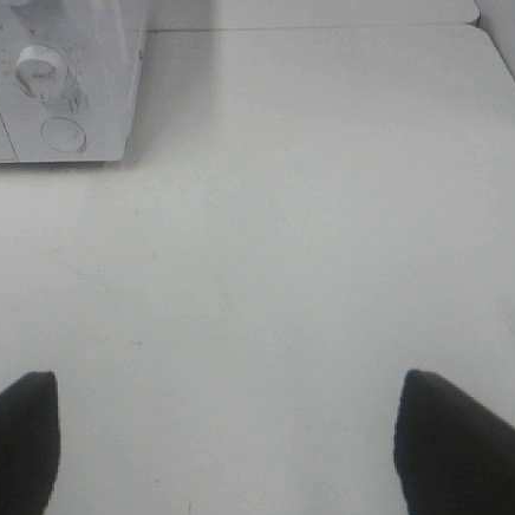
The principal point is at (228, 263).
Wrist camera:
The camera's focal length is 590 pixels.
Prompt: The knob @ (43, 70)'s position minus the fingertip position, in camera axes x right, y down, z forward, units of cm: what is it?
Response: (-13.5, -17.0, 31.3)

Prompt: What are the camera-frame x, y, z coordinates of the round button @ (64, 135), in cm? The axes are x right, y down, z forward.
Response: (-13.8, -10.5, 49.9)

